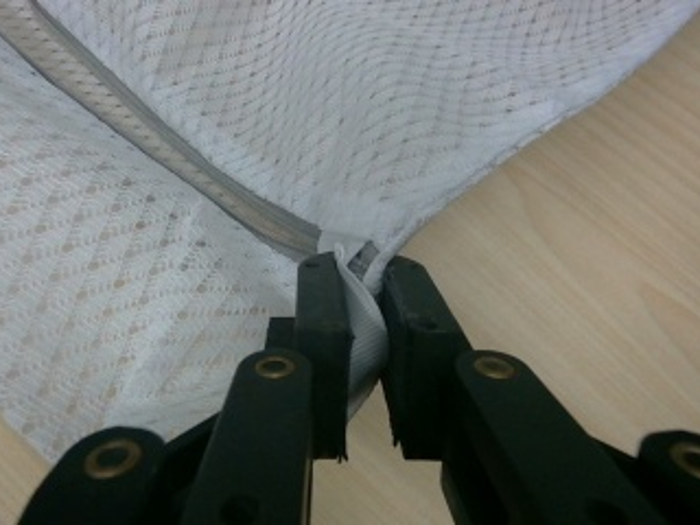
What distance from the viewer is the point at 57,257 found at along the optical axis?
6.84 inches

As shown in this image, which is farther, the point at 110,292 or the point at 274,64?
the point at 274,64

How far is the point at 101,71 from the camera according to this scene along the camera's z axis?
0.705 feet

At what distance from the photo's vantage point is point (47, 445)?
0.544 feet

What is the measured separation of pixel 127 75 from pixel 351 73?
0.345 feet

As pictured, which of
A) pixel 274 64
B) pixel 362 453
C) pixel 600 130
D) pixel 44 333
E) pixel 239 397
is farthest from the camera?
pixel 600 130

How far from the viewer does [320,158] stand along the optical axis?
0.201 meters

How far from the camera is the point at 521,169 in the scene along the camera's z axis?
231 mm

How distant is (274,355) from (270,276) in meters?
0.122

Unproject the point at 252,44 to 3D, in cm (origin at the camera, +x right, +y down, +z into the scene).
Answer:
(-4.6, -10.3, 22.2)

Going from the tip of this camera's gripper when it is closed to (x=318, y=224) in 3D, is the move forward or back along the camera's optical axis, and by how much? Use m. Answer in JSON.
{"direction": "forward", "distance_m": 0.081}

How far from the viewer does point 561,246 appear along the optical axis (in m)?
0.226

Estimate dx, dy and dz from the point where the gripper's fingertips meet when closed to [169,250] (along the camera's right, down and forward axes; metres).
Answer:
(-0.072, -0.011, 0.071)

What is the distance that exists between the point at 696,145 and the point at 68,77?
12.05 inches

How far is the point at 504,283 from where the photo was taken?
0.219m

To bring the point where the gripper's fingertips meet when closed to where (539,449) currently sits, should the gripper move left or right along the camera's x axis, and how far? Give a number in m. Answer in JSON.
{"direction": "right", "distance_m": 0.021}

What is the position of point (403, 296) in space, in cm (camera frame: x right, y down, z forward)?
(1.0, 0.6, 8.9)

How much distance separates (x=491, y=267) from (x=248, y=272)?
10.8 centimetres

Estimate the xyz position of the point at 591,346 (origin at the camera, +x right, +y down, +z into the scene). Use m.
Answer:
(0.107, 0.037, 0.218)

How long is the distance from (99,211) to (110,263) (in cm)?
2.2

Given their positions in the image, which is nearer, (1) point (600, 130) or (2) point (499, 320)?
(2) point (499, 320)

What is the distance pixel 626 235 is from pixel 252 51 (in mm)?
196

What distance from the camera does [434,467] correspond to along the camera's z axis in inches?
7.81

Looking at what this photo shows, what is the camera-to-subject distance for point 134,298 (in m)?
0.177

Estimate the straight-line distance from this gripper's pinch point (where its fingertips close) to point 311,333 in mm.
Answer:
38

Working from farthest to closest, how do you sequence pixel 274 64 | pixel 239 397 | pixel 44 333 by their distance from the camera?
pixel 274 64 > pixel 44 333 > pixel 239 397
